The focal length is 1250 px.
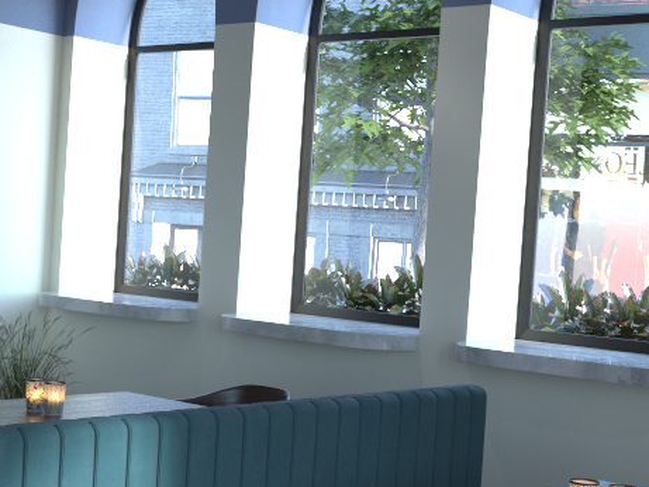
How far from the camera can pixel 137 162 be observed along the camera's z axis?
337 inches

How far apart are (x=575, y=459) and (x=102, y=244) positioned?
13.0 ft

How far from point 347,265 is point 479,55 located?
167 centimetres

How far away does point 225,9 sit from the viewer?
291 inches

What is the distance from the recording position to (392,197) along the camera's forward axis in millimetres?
7184

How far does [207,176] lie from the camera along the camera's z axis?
7.43 metres

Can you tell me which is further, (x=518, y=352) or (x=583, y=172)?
(x=583, y=172)

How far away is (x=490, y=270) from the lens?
251 inches

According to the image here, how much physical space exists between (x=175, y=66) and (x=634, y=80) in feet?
10.9

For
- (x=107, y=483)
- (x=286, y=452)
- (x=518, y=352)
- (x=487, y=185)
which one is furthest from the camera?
(x=487, y=185)

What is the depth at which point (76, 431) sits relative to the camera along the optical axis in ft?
10.3

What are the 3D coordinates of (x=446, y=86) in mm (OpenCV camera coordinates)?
(624, -797, 6373)

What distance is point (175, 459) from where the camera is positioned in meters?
3.39

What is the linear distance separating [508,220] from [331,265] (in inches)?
53.4

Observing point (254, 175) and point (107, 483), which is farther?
point (254, 175)

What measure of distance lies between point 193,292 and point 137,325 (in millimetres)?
541

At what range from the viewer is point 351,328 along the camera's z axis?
6.57m

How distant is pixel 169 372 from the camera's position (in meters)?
7.58

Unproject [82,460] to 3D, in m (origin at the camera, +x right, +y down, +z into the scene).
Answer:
(-0.61, 0.55, 3.14)

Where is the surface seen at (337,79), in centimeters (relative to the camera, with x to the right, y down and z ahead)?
(8, -97, 748)

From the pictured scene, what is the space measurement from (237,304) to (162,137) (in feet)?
5.53

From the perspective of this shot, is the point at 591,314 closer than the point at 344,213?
Yes

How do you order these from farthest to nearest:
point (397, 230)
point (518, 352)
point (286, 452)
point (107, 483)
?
point (397, 230)
point (518, 352)
point (286, 452)
point (107, 483)
